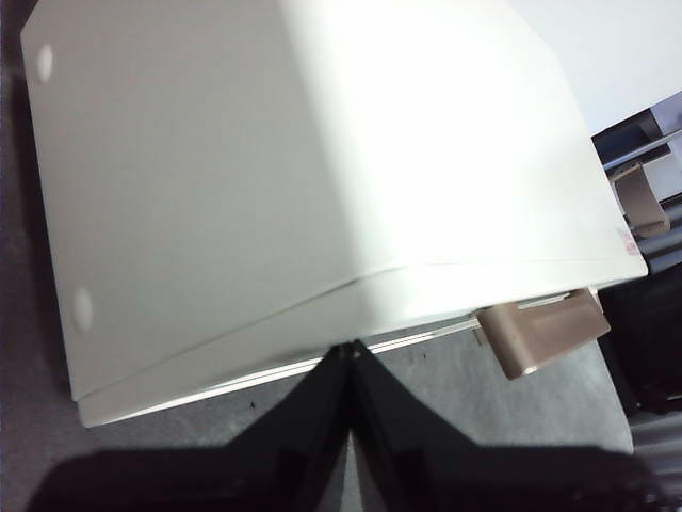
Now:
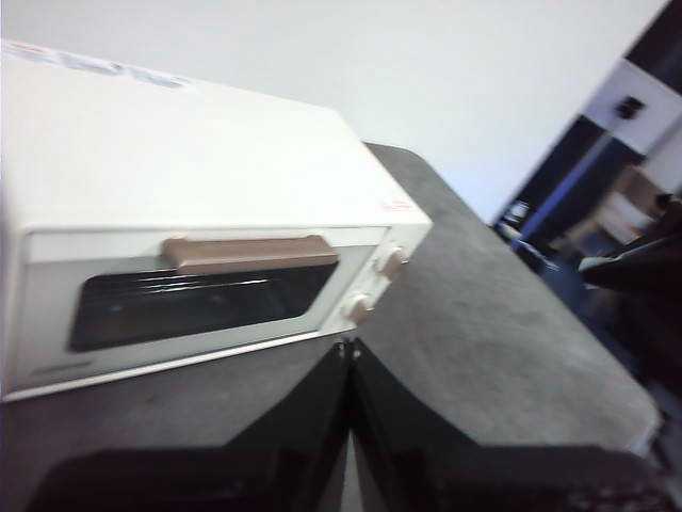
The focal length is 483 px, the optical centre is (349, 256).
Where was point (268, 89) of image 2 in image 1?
out of view
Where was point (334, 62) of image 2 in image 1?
out of view
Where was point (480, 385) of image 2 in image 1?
[532, 410]
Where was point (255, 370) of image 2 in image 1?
hidden
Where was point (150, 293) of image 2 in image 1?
hidden
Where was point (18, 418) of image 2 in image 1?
[88, 439]
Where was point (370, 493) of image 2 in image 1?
on the gripper
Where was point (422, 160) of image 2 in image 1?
hidden
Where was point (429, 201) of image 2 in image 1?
hidden
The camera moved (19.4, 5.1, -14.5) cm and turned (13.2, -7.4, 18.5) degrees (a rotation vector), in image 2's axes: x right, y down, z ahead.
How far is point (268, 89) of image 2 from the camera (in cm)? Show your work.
Match in image 1: out of view, so can't triangulate
Depth by eye ≈ 86.9 cm
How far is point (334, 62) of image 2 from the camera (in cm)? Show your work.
Match in image 1: out of view, so can't triangulate
Depth by eye ≈ 89.9 cm
